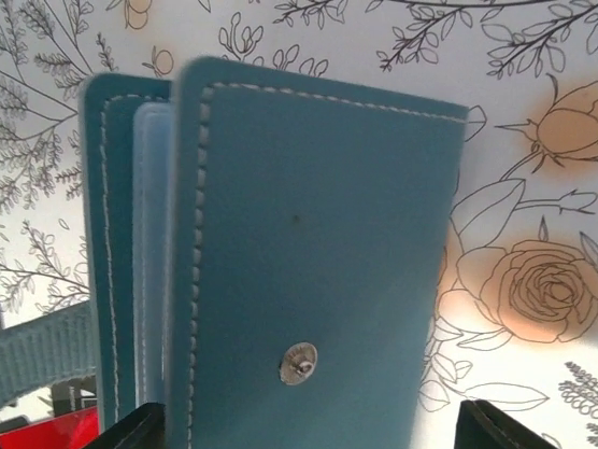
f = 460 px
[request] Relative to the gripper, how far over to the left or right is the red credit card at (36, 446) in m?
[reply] left 0.133
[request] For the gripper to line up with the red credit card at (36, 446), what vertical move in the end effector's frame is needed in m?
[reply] down 0.097
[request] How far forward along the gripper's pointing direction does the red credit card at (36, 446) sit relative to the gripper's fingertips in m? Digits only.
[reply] 0.081
